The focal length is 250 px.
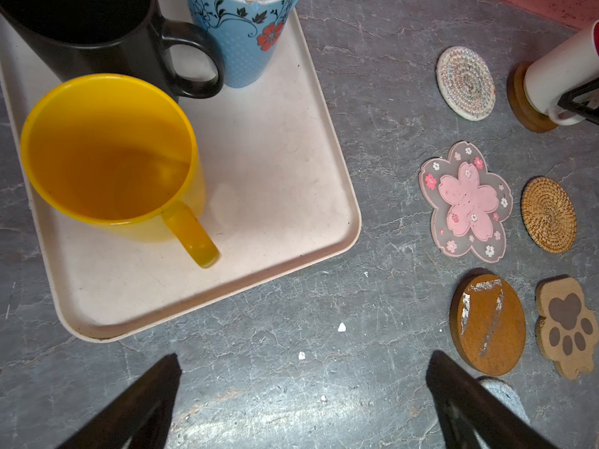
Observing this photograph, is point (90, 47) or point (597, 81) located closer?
point (90, 47)

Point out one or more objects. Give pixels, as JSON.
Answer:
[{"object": "yellow cup", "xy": [110, 155]}]

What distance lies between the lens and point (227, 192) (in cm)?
24.8

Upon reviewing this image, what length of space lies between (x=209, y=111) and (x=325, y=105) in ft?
0.403

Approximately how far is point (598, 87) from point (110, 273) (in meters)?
0.565

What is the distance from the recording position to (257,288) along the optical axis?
246 mm

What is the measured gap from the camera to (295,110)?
280 millimetres

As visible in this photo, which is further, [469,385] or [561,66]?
[561,66]

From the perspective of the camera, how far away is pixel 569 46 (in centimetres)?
32.5

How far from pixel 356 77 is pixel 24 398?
1.374 ft

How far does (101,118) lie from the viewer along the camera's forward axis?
162 millimetres

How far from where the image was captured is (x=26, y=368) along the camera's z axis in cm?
19.2

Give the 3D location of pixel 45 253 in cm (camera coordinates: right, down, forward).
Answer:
(-19.0, 2.0, 19.3)

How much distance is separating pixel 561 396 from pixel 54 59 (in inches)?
23.77

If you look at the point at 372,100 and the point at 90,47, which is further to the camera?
the point at 372,100

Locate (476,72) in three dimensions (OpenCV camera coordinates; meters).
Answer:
(0.261, -0.209, 0.365)

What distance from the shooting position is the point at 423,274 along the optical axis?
0.982 feet

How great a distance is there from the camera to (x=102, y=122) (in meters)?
0.166
